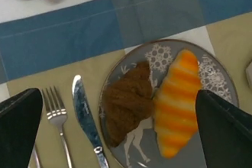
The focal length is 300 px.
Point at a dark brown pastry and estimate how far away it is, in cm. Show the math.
Pixel: (127, 101)
Edge pixels: (110, 84), (142, 120)
Apparent span = √((142 - 110)² + (120 - 84)²) = 48 px
Physical span ≈ 6.5 cm
Distance = focal length × physical span / apparent span = 300 × 6.5 / 48 = 40.6 cm
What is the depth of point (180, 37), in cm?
46.9
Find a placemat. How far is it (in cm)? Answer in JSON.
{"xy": [140, 14], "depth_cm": 46.2}
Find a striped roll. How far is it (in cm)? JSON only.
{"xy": [176, 111], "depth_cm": 40.4}
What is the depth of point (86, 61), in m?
0.441
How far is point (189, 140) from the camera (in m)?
0.449
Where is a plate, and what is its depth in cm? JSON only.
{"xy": [224, 90], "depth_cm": 46.1}
